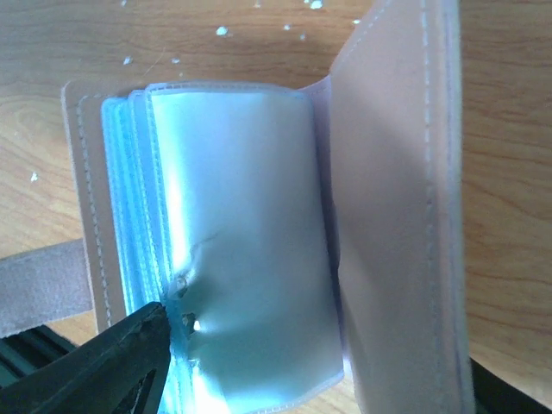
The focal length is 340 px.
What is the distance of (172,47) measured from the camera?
0.15 m

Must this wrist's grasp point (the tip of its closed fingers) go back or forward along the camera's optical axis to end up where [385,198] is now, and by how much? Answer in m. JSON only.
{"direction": "back", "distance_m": 0.024}

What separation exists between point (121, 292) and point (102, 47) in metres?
0.14

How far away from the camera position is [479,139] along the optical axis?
0.332 feet

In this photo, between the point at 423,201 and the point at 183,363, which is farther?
the point at 183,363

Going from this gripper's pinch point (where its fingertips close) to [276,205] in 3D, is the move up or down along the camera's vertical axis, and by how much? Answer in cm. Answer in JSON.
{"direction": "up", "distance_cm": 3.3}

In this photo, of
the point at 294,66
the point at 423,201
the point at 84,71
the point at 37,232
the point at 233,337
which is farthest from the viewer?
the point at 37,232

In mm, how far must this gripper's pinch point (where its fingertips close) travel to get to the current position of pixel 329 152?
57

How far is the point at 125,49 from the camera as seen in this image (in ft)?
0.55

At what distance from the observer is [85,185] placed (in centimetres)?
9.0

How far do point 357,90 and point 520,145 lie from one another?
5.4 centimetres

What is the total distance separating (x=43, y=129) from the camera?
204mm

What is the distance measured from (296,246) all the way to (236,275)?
0.02m

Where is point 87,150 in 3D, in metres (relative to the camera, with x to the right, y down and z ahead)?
(-0.050, -0.015, 0.090)

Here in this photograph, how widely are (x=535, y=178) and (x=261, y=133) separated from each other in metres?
0.08

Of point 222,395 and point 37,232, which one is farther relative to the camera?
point 37,232

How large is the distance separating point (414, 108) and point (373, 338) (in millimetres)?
56

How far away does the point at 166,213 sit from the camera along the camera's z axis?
89 millimetres

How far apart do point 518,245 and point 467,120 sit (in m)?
0.04

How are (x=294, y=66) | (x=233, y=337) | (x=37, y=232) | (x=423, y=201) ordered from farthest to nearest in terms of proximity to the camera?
1. (x=37, y=232)
2. (x=294, y=66)
3. (x=233, y=337)
4. (x=423, y=201)

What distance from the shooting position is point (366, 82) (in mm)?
77

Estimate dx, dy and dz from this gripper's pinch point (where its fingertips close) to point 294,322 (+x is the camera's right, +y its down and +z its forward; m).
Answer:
(0.004, 0.001, 0.001)

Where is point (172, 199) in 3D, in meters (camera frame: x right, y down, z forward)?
(-0.027, -0.001, 0.088)

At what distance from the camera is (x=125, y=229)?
0.09m

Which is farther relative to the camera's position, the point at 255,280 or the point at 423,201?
the point at 255,280

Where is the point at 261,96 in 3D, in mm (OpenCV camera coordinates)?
(-4, -30, 93)

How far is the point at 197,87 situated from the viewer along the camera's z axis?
87 mm
